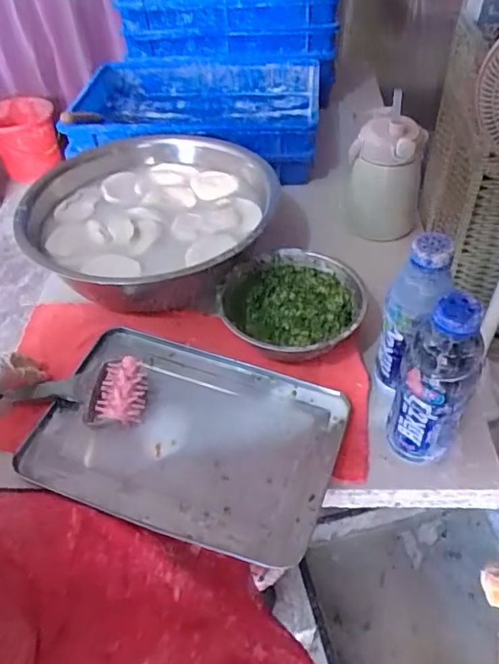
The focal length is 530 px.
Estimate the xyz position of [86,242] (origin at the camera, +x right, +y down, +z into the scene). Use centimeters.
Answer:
(-24.4, -13.5, 79.9)

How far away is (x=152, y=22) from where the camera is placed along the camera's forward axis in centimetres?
113.4

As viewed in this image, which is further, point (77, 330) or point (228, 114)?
point (228, 114)

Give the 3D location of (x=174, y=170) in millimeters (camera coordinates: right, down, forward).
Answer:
(-130, -281, 924)

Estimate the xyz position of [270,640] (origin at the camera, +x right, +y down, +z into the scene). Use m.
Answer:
(0.020, 0.306, 0.528)

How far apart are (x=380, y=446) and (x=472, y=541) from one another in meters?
0.32

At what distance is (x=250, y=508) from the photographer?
55.4cm

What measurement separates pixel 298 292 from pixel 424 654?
0.51m

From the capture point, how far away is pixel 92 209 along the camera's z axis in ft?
2.83

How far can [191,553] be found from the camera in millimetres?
574

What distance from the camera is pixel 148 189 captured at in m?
0.87

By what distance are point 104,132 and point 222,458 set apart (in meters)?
0.66

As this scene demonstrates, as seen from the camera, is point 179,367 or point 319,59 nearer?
point 179,367

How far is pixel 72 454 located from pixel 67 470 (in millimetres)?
19

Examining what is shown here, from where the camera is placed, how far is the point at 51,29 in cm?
245.9

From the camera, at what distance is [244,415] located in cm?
64.8

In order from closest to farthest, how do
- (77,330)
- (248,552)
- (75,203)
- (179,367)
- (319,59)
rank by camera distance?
(248,552) < (179,367) < (77,330) < (75,203) < (319,59)

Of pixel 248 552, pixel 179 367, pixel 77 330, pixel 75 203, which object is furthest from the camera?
pixel 75 203

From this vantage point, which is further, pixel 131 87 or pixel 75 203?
pixel 131 87

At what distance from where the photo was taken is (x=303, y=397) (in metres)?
0.66

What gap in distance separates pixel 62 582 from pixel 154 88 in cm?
105.1

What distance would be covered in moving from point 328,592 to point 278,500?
29.8cm

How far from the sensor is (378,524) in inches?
31.11
